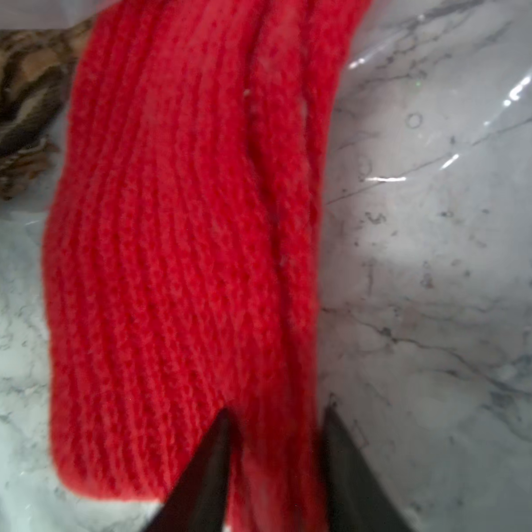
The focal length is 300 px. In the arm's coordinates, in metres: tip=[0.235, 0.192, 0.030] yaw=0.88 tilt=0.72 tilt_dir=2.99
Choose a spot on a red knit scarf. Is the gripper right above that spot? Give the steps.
Red knit scarf: pixel (161, 276)
Going straight down, the gripper lands at: (281, 431)
Offset right in the image ~ -0.046 m
Offset up in the image ~ 0.048 m
Image right, in the arm's axes = (cos(yaw), sin(yaw)) = (cos(0.88), sin(0.88)) = (0.637, 0.771)
Image up, in the arm's axes = (-sin(yaw), cos(yaw)) = (-0.771, 0.637)
Move = offset right * image right + offset up * image up = -0.046 * (0.637, 0.771) + 0.048 * (-0.771, 0.637) = (-0.066, -0.005) m
Target = tip + move = (0.235, 0.192) + (-0.066, -0.005) = (0.169, 0.187) m
Distance to move = sqrt((-0.066)**2 + (-0.005)**2) = 0.066 m
Lined up (within 0.02 m)? 0.066 >= 0.02, so no
